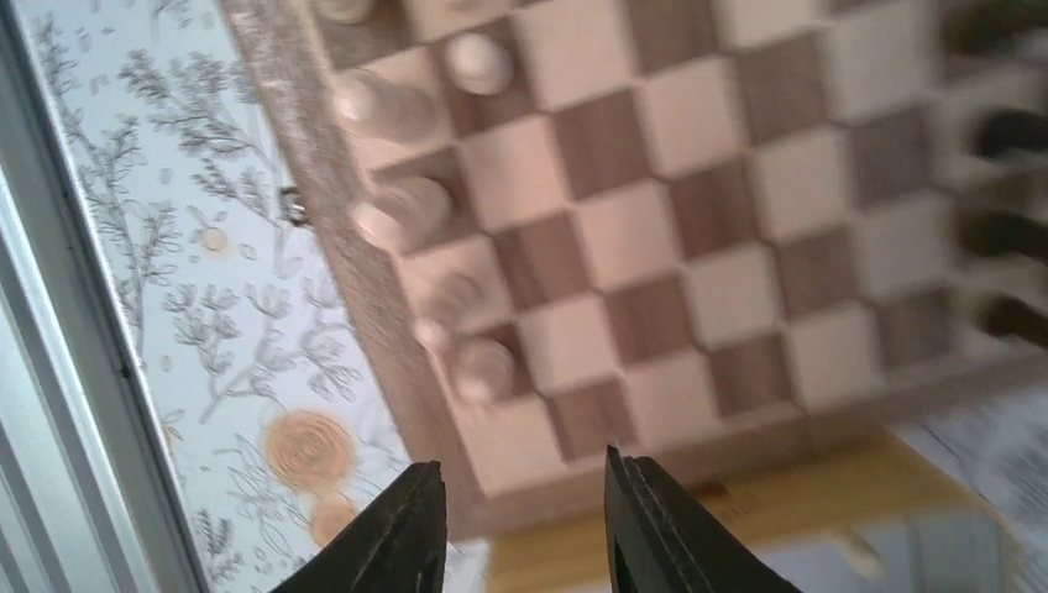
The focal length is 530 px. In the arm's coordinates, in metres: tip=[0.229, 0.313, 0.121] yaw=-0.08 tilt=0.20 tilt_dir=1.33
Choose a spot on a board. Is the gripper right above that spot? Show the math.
Board: at (714, 176)
Where the gripper would land: (531, 334)
Offset right in the picture ≈ 0.060 m
Offset up in the picture ≈ 0.053 m
Picture right, in the arm's axes = (cos(yaw), sin(yaw)) = (cos(-0.08), sin(-0.08)) = (0.997, -0.080)
Picture up, in the arm's axes = (-sin(yaw), cos(yaw)) = (0.080, 0.997)
Move = offset right * picture right + offset up * picture up = 0.060 * (0.997, -0.080) + 0.053 * (0.080, 0.997) = (0.064, 0.048) m
Target = tip + move = (0.229, 0.313) + (0.064, 0.048) = (0.293, 0.361) m
Distance to move = sqrt(0.064^2 + 0.048^2) = 0.080 m
Lined up (within 0.02 m)? 0.080 >= 0.02, so no
